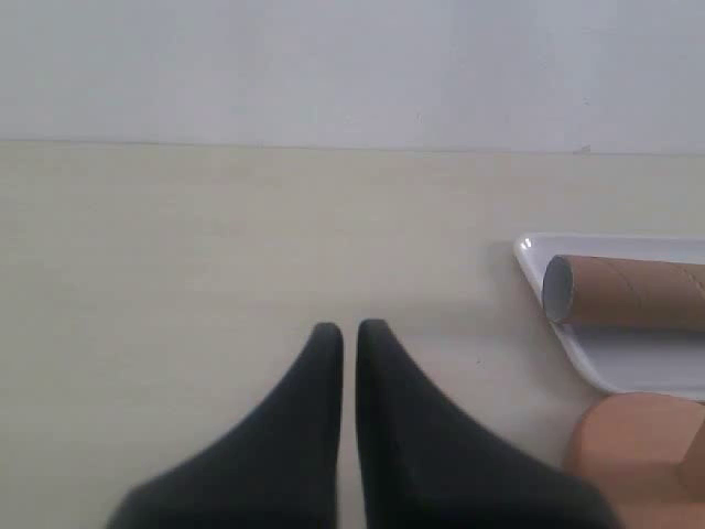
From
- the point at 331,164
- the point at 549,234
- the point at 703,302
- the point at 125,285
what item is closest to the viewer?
the point at 703,302

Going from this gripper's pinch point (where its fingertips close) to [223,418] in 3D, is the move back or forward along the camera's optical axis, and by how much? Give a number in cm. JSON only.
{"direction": "forward", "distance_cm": 21.2}

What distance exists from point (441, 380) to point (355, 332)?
0.900 feet

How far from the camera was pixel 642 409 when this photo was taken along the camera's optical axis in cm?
31.8

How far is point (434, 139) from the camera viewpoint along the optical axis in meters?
0.687

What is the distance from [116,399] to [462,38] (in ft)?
1.666

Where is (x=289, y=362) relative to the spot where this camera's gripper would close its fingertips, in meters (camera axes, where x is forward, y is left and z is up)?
(0.253, 0.044, -0.052)

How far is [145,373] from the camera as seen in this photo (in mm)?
359

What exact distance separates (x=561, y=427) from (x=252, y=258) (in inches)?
10.81

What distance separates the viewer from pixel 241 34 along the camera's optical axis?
60.2cm

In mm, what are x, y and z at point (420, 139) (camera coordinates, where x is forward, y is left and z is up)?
(686, -88, 127)

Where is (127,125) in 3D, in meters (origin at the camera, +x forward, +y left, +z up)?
(0.657, 0.269, 0.138)

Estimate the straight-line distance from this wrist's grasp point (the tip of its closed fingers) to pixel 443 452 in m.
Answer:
0.055

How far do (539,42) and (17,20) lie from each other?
22.56 inches

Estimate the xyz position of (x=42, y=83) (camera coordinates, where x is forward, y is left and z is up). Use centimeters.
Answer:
(62.4, 35.1, 17.8)

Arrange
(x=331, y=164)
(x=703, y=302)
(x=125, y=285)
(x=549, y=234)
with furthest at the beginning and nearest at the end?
(x=331, y=164) → (x=549, y=234) → (x=125, y=285) → (x=703, y=302)

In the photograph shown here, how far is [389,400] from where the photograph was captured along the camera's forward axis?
8.2 cm

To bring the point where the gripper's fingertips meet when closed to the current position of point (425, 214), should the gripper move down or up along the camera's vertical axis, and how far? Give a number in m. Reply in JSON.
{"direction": "up", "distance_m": 0.058}

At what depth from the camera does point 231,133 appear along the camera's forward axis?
0.670 metres

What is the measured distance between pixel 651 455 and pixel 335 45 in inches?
19.63

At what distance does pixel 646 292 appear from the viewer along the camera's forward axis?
0.375 meters

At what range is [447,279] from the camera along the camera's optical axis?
464mm

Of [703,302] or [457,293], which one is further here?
[457,293]

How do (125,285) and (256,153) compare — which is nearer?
(125,285)

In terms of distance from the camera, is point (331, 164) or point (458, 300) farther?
point (331, 164)

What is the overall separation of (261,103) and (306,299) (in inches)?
12.24

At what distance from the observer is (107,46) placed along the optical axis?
23.79 inches
